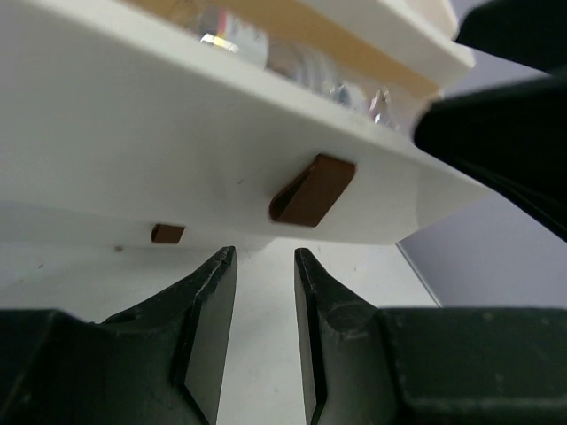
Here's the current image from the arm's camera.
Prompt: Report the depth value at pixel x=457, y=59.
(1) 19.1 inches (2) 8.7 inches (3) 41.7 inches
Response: (2)

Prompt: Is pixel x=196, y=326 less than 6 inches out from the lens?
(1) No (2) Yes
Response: (2)

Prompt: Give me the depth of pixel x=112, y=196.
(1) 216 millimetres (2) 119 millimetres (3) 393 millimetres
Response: (2)

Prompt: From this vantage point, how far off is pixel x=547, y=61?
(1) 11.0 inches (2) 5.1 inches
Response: (2)

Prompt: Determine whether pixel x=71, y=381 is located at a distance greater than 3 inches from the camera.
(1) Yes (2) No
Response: (2)

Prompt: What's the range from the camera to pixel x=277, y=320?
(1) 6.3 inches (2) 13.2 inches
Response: (2)

